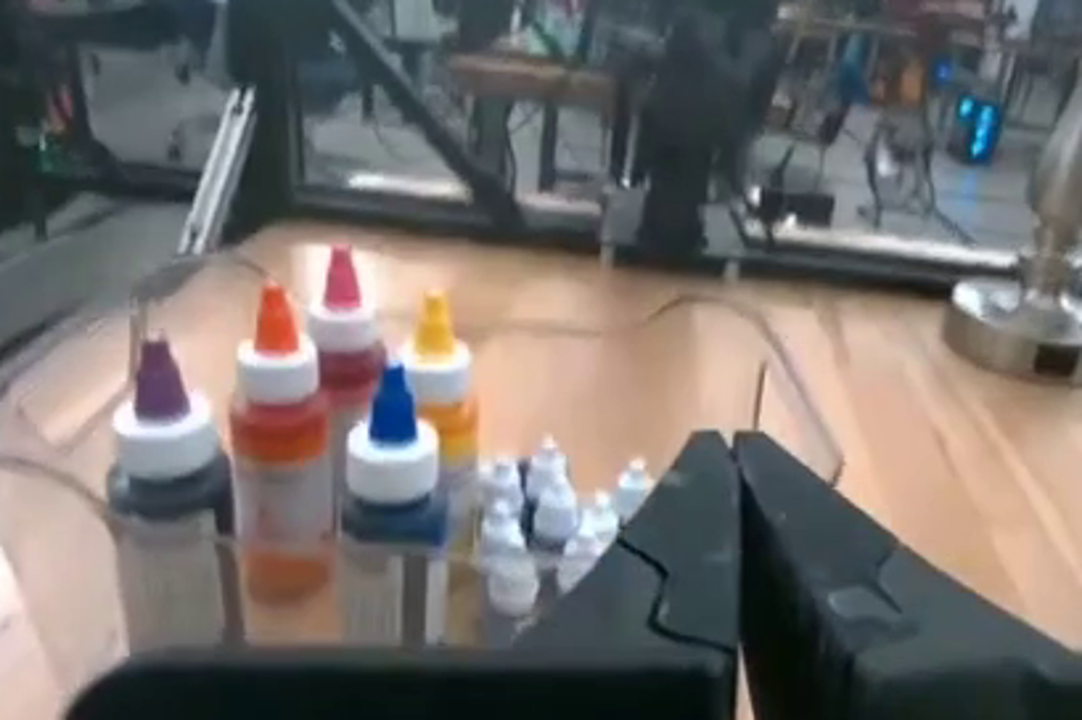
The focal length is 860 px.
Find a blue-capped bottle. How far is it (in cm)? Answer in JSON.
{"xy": [392, 512], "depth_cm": 24.9}
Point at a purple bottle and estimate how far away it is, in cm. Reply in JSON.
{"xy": [170, 477], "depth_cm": 24.3}
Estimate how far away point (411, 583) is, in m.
0.251
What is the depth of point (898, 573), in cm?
7.0
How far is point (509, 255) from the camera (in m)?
0.738
